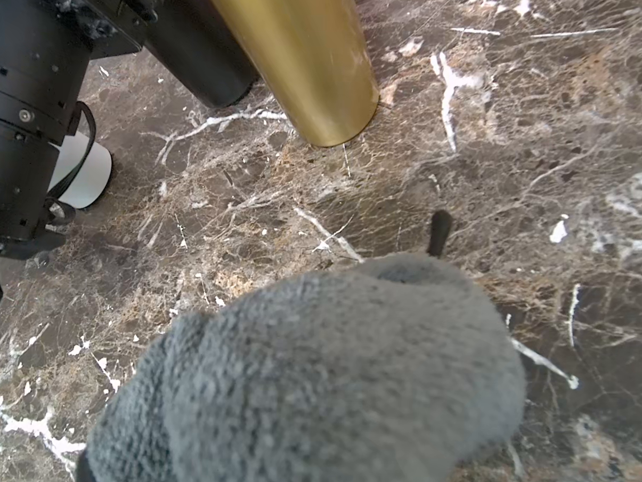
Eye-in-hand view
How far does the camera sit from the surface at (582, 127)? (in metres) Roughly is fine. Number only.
0.21
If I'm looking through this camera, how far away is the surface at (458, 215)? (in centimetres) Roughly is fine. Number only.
22
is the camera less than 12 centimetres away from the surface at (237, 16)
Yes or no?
no
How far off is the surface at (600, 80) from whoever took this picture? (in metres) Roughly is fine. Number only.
0.21
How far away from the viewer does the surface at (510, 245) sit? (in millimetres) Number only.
204
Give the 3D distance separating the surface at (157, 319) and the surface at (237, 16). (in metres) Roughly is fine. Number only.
0.21
